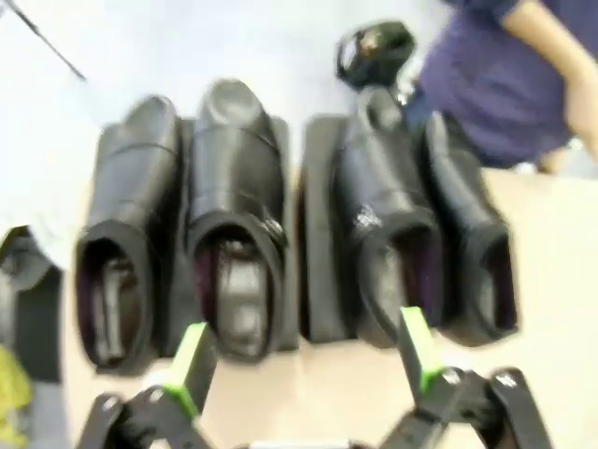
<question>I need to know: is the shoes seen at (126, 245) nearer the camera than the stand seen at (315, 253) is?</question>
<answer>yes</answer>
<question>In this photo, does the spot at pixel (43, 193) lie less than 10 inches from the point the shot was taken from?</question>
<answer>no</answer>
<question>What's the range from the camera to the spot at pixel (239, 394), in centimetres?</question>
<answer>36.5 centimetres</answer>
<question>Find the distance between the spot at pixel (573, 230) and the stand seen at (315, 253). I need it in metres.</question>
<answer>0.562 metres</answer>
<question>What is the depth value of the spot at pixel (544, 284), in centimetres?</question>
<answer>47.9 centimetres</answer>
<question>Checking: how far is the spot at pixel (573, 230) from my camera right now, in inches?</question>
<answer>20.8 inches</answer>
